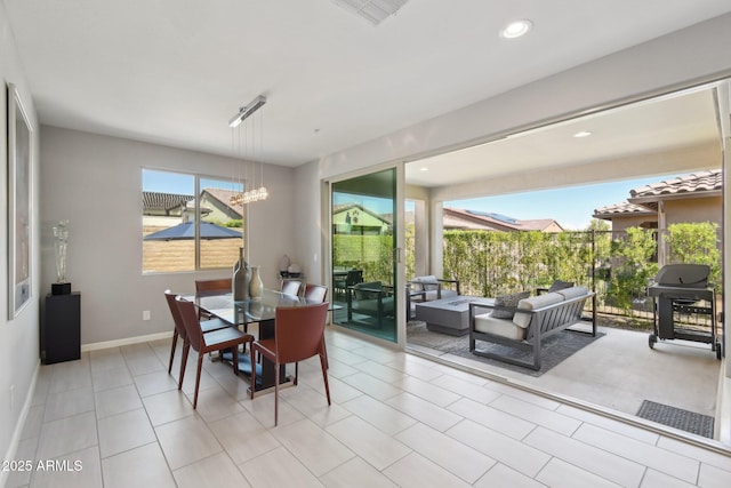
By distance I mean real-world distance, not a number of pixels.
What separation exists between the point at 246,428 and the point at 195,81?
282 centimetres

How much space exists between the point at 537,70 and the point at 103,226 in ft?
16.7

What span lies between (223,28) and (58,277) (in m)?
3.64

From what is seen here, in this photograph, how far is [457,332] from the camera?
478 cm

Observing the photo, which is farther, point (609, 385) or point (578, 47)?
point (609, 385)

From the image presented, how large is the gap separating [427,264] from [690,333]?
193 inches

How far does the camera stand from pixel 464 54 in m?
2.51

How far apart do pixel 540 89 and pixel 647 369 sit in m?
3.08

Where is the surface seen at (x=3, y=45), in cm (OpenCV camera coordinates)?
(-217, -119, 203)

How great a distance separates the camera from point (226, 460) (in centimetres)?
204

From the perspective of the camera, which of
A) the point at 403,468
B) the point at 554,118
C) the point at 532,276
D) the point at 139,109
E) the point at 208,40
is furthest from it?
the point at 532,276

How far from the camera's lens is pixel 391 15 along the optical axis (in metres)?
2.07

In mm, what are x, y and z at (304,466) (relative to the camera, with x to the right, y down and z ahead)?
(-358, 1303, 1982)

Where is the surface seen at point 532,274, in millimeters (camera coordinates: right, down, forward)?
(3347, 617, 6777)

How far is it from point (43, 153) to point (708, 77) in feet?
20.2

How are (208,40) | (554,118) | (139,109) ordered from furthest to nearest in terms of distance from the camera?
1. (139,109)
2. (554,118)
3. (208,40)

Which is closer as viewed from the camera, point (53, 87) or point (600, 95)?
point (600, 95)

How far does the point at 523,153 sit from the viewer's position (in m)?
5.15

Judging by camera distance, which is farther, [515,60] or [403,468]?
[515,60]

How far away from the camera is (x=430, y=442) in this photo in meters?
2.21

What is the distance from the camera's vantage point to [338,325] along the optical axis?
5.24 meters

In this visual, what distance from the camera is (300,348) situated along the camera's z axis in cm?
266

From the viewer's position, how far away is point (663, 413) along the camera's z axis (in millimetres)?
2633
